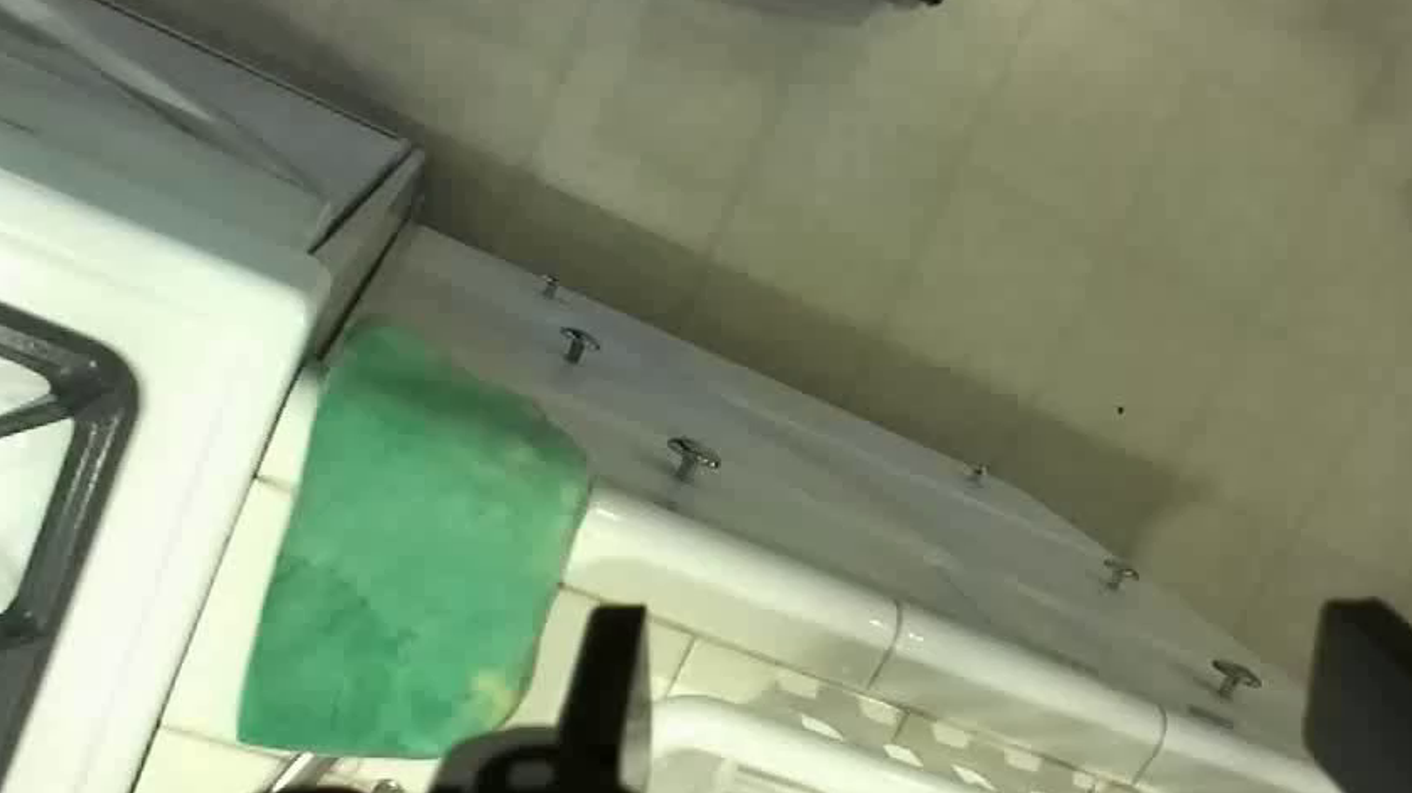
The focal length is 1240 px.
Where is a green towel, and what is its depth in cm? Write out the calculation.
Location: (445, 490)
Edge pixels: (370, 755), (472, 377)
Size in the image = √((472 − 370)² + (755 − 377)²) = 392 px
Actual size ≈ 16.2 cm
Distance = focal length × actual size / size in the image = 1240 × 16.2 / 392 = 51.2 cm
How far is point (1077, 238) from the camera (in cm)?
149.1
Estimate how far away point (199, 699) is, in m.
0.502
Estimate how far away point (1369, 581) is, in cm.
173.8
